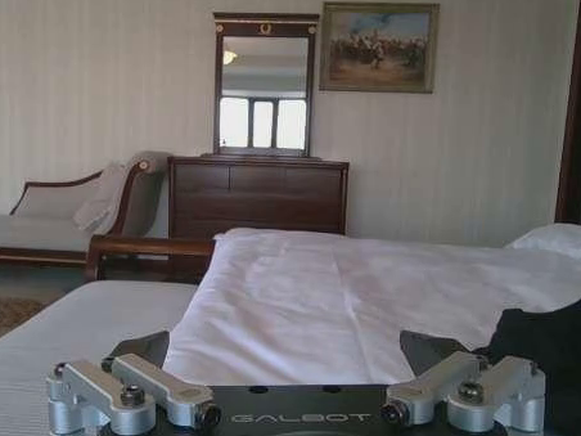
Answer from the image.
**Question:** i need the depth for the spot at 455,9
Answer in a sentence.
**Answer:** In this image, the depth of the spot at 455,9 is roughly 3.589 meters.

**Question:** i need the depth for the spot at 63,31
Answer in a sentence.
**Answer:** In this image, the depth of the spot at 63,31 is roughly 3.552 meters.

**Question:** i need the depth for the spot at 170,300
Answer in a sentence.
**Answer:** In this image, the depth of the spot at 170,300 is roughly 1.522 meters.

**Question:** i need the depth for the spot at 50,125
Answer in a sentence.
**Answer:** In this image, the depth of the spot at 50,125 is roughly 3.627 meters.

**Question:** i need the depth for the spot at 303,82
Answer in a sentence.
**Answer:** In this image, the depth of the spot at 303,82 is roughly 3.593 meters.

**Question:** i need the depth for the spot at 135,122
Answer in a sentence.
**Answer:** In this image, the depth of the spot at 135,122 is roughly 3.638 meters.

